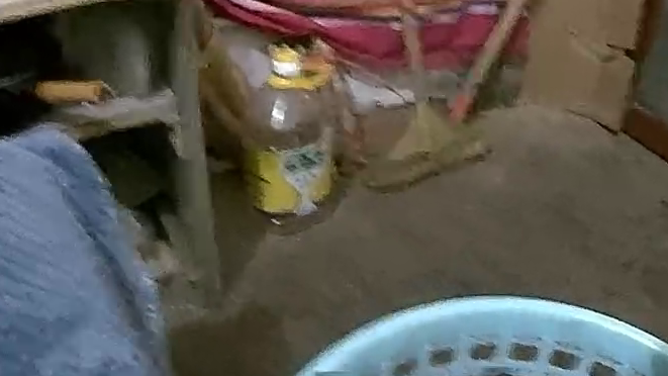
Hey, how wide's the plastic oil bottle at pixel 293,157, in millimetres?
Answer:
142 millimetres
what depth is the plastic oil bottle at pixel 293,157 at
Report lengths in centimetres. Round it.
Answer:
The plastic oil bottle at pixel 293,157 sits about 109 centimetres away.
